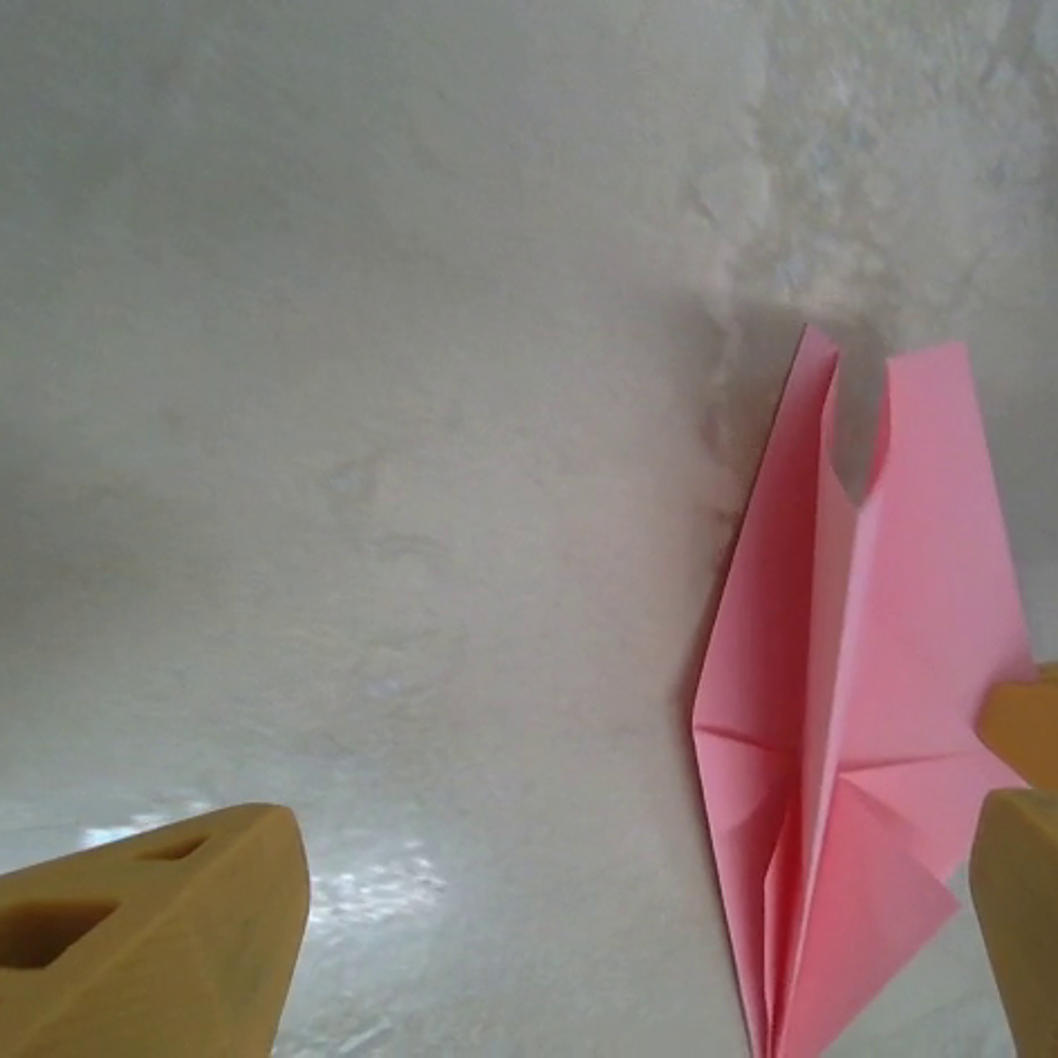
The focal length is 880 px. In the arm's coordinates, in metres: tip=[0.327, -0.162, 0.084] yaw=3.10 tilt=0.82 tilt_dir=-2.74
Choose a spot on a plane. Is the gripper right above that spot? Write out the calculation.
Plane: pixel (857, 725)
Going straight down, the gripper lands at: (345, 684)
Gap right in the image ~ 0.124 m
Gap up in the image ~ -0.034 m
Image right, in the arm's axes = (cos(yaw), sin(yaw)) = (cos(3.10), sin(3.10)) = (-0.999, 0.042)
Image up, in the arm's axes = (-sin(yaw), cos(yaw)) = (-0.042, -0.999)
Move = gap right * image right + gap up * image up = 0.124 * (-0.999, 0.042) + (-0.034) * (-0.042, -0.999) = (-0.122, 0.039) m
Target = tip + move = (0.327, -0.162) + (-0.122, 0.039) = (0.205, -0.123) m
Distance to move = sqrt((-0.122)**2 + 0.039**2) = 0.128 m
Lined up (within 0.02 m)? 0.128 >= 0.02, so no
